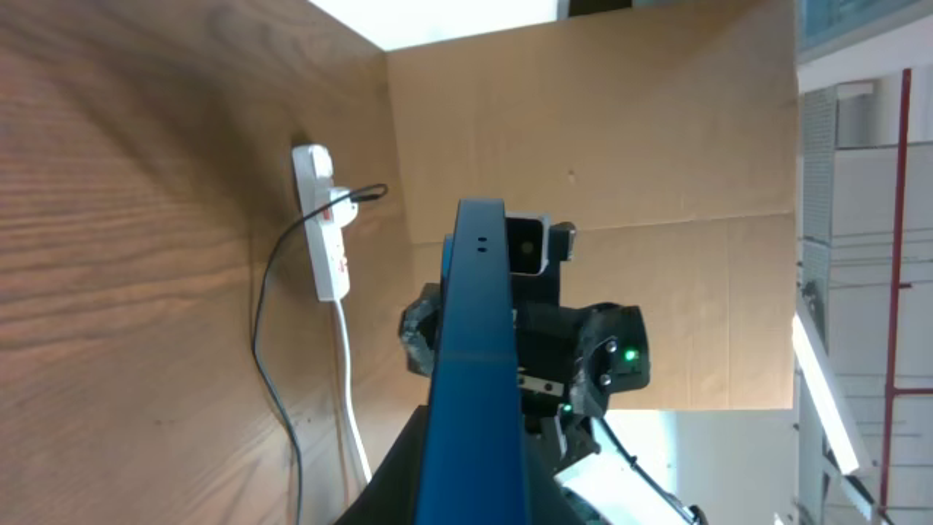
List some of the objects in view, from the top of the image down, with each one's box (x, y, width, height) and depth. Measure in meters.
cardboard sheet: [389, 0, 408, 242]; 0.876 m
white power strip: [292, 144, 80, 339]; 0.605 m
cardboard sheet: [414, 214, 381, 196]; 0.945 m

